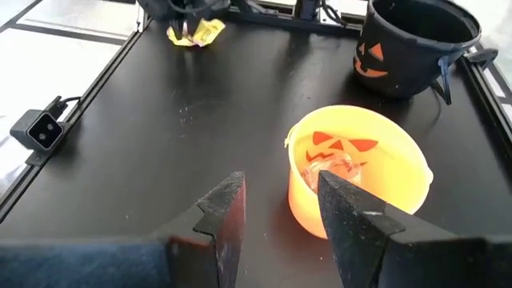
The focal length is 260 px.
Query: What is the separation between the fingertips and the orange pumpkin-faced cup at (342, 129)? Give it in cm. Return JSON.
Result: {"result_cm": 25.1}
